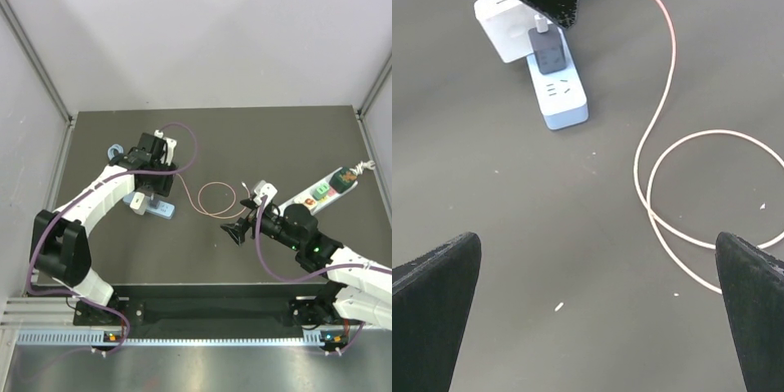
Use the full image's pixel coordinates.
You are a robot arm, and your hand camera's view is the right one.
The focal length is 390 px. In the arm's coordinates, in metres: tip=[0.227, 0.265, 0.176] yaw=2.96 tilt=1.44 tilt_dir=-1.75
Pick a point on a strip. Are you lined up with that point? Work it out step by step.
Strip: at (558, 95)
Going straight down, the gripper lands at: (615, 336)
Gap right in the image ≈ -0.048 m
Gap up in the image ≈ 0.211 m
Image right, in the arm's axes = (cos(yaw), sin(yaw)) = (cos(2.96), sin(2.96)) = (-0.984, 0.181)
Image up, in the arm's axes = (-sin(yaw), cos(yaw)) = (-0.181, -0.984)
Move = gap right × image right + gap up × image up = -0.048 × (-0.984, 0.181) + 0.211 × (-0.181, -0.984) = (0.009, -0.216) m
New position = tip + move = (0.227, 0.265) + (0.009, -0.216) = (0.236, 0.049) m
Distance to move = √(0.009² + (-0.216)²) = 0.216 m
Lined up (within 0.02 m)? 0.216 ≥ 0.02, so no
